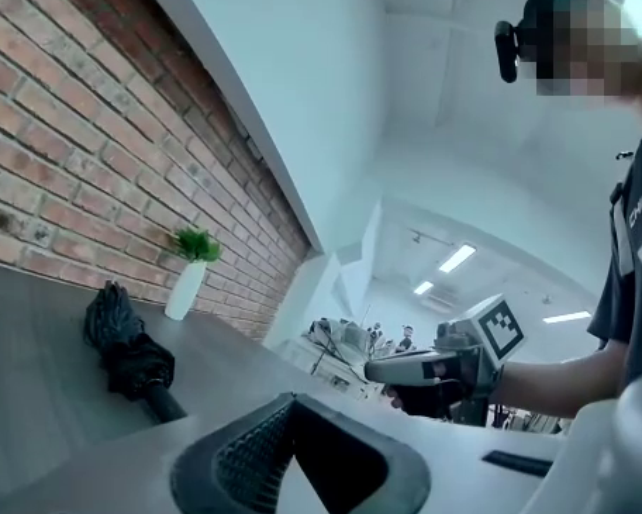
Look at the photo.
- the umbrella near column 128, row 352 z distance from camera: 19 cm
- 3D dist the umbrella near column 128, row 352 to the spot at column 356, row 249: 170 cm
- the spot at column 255, row 164 → the spot at column 241, row 118 length: 23 cm
- the spot at column 390, row 310 distance to camera: 492 cm
- the spot at column 255, row 164 camera distance: 86 cm
- the spot at column 120, row 162 range from camera: 38 cm
